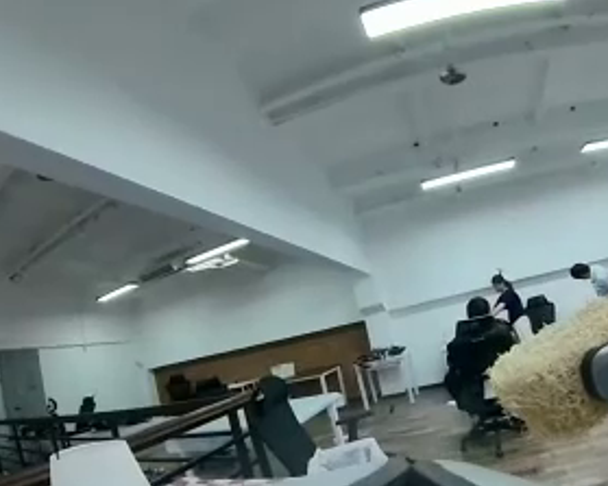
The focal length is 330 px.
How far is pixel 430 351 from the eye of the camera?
4809mm

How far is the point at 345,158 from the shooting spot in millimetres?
4405

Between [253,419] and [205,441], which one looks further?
[205,441]

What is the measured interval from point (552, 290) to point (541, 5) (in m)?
4.014

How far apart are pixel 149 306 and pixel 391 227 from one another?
17.935 feet

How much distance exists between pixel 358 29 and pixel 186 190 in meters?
1.945

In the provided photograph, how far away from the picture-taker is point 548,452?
1656mm

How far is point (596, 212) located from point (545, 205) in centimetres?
89.6

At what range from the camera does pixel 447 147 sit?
4.214m

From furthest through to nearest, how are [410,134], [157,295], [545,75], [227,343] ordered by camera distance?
[157,295], [227,343], [410,134], [545,75]

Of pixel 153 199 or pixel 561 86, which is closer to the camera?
pixel 153 199

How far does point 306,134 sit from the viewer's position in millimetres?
3874

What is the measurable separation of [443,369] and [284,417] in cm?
385.1

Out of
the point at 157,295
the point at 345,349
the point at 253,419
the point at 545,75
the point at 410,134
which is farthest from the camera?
the point at 157,295

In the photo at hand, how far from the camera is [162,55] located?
6.792ft

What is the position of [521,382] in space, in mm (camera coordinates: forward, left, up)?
(124, -101, -66)

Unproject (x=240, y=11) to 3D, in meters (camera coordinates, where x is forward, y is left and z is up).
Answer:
(2.417, 0.563, 1.762)

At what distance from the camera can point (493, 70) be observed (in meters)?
2.939

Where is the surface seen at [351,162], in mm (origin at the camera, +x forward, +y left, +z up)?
(4529, -623, 1116)

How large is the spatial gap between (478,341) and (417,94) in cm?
264.7

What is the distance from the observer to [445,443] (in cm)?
249.9

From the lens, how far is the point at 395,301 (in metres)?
5.176

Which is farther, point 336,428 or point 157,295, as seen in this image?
point 157,295
